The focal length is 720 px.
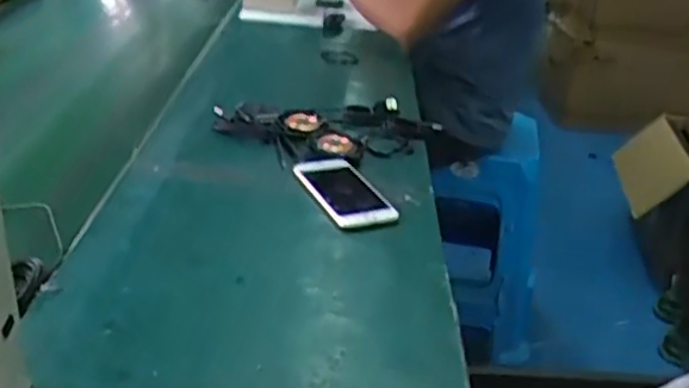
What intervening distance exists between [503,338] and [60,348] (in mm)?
1289

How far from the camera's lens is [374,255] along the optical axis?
672 mm

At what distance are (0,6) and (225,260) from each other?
0.98 m

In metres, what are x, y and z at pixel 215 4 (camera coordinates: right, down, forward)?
(-0.309, -0.454, 1.725)

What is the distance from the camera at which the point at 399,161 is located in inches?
34.30

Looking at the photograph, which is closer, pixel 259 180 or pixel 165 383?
pixel 165 383

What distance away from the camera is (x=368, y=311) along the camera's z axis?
594 mm

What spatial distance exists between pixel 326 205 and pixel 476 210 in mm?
952

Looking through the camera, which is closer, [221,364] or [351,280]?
[221,364]

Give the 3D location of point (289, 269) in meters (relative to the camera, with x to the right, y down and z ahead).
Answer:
(-0.048, 0.066, 0.630)

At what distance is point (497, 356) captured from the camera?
1.70 meters

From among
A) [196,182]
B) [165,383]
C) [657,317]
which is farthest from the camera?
[657,317]

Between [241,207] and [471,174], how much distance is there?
2.991 ft

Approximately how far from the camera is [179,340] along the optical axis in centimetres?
53.4

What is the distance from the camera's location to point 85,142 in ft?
3.25

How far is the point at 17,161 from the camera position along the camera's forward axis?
100.3cm

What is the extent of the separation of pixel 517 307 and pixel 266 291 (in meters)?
1.12

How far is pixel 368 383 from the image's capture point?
526 mm

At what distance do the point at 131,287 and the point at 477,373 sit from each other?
650mm

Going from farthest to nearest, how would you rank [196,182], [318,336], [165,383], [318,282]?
1. [196,182]
2. [318,282]
3. [318,336]
4. [165,383]

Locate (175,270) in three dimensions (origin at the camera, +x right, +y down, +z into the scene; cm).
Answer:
(-14.3, 6.5, 61.3)

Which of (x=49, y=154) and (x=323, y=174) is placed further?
(x=49, y=154)

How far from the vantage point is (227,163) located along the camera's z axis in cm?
81.6
